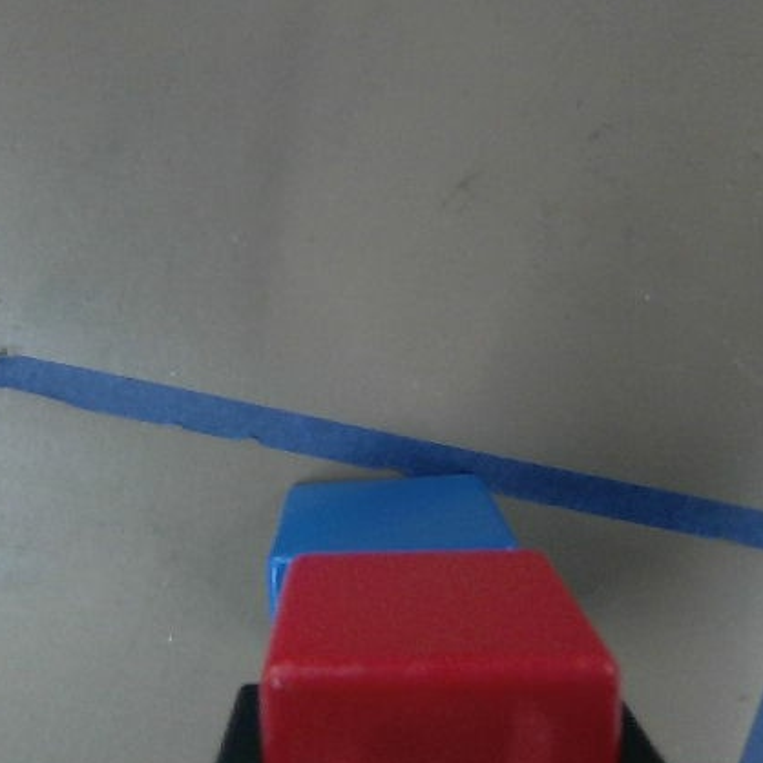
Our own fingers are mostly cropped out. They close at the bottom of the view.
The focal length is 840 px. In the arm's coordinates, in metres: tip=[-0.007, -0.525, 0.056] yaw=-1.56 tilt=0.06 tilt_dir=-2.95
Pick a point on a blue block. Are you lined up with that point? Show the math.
Blue block: pixel (417, 513)
Where the gripper would land: (406, 616)
Gap right in the image ≈ 0.000 m
Gap up in the image ≈ 0.035 m
Image right, in the arm's axes = (cos(yaw), sin(yaw)) = (cos(-1.56), sin(-1.56)) = (0.011, -1.000)
Image up, in the arm's axes = (-sin(yaw), cos(yaw)) = (1.000, 0.011)
Move = gap right × image right + gap up × image up = 0.000 × (0.011, -1.000) + 0.035 × (1.000, 0.011) = (0.035, 0.000) m
New position = tip + move = (-0.007, -0.525) + (0.035, 0.000) = (0.028, -0.525) m
Length of the move = √(0.035² + 0.000²) = 0.035 m
Lined up (within 0.02 m)? 0.035 ≥ 0.02, so no
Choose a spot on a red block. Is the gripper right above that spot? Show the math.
Red block: pixel (440, 709)
Where the gripper would land: (406, 616)
Gap right in the image ≈ -0.001 m
Gap up in the image ≈ 0.025 m, after correcting for the viewing angle (in raw pixels, the point is below the landing spot)
Image right, in the arm's axes = (cos(yaw), sin(yaw)) = (cos(-1.56), sin(-1.56)) = (0.011, -1.000)
Image up, in the arm's axes = (-sin(yaw), cos(yaw)) = (1.000, 0.011)
Move = gap right × image right + gap up × image up = -0.001 × (0.011, -1.000) + 0.025 × (1.000, 0.011) = (0.025, 0.001) m
New position = tip + move = (-0.007, -0.525) + (0.025, 0.001) = (0.018, -0.524) m
Length of the move = √(0.025² + 0.001²) = 0.025 m
Lined up (within 0.02 m)? 0.025 ≥ 0.02, so no
